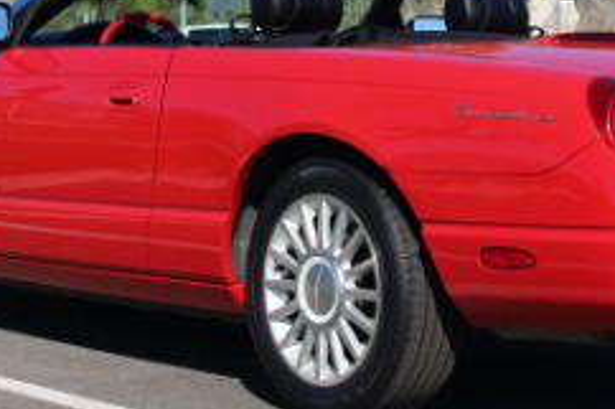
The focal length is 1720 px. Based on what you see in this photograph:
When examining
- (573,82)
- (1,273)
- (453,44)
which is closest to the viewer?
(573,82)

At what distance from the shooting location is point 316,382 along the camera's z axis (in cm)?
524

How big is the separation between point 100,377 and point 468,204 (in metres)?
1.76

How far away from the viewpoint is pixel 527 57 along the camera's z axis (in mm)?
5071

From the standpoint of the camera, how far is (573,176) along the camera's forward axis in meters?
4.60

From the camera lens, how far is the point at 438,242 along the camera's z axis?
16.0 feet

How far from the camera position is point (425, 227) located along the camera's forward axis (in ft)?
16.1

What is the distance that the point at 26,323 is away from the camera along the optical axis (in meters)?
7.26

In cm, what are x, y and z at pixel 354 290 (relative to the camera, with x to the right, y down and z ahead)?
(14, 26, 515)

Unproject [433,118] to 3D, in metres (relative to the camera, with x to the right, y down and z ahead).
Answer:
(0.36, -0.25, 4.90)

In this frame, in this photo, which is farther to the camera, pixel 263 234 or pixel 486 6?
pixel 486 6

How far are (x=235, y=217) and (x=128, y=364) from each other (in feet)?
3.16

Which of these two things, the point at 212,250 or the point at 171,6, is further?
the point at 171,6

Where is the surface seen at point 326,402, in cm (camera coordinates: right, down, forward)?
(6, 59, 518)

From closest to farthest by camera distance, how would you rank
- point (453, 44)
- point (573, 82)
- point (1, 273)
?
point (573, 82), point (453, 44), point (1, 273)

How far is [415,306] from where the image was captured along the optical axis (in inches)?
195

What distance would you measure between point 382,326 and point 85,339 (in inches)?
83.6

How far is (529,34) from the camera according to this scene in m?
6.71

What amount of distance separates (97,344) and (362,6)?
169 centimetres

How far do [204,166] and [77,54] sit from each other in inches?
34.5

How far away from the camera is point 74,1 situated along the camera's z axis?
6712 mm

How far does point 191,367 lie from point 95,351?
1.63 ft

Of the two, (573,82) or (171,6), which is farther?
(171,6)
